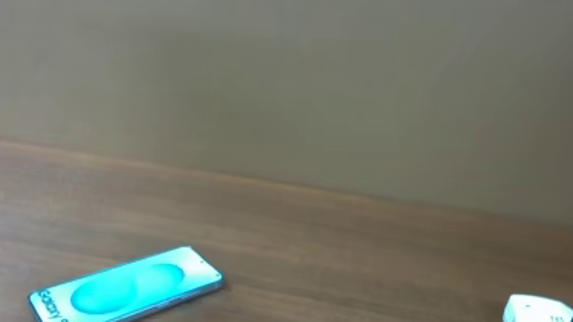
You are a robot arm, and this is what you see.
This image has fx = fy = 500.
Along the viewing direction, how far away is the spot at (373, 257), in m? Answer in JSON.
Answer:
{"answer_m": 0.49}
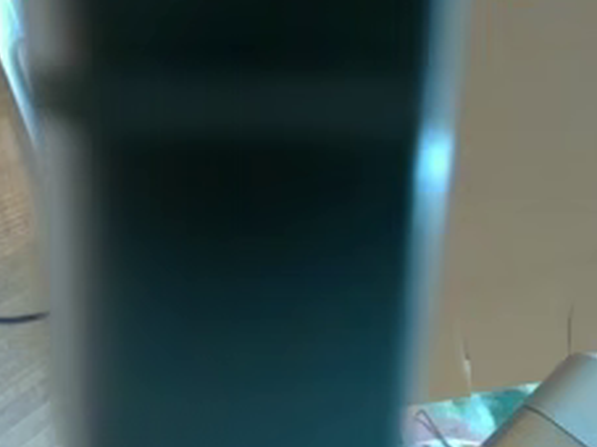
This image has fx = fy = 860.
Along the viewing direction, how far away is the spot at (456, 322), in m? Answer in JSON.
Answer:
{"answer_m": 0.96}
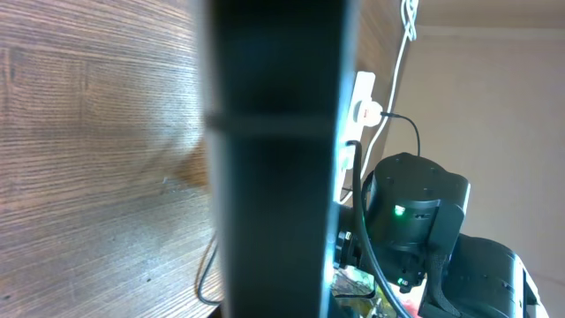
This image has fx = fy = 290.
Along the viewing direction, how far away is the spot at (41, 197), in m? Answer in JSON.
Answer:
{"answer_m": 0.18}
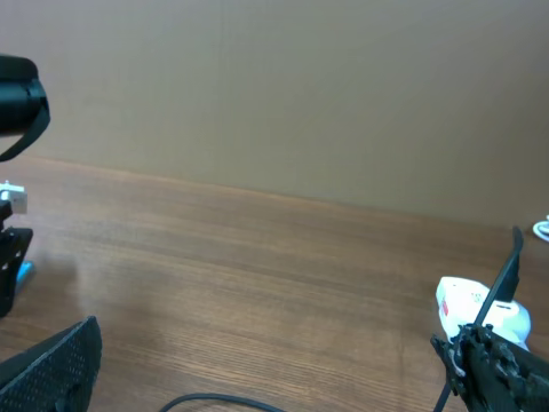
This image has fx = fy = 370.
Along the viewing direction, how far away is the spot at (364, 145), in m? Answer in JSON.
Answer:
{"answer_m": 0.60}
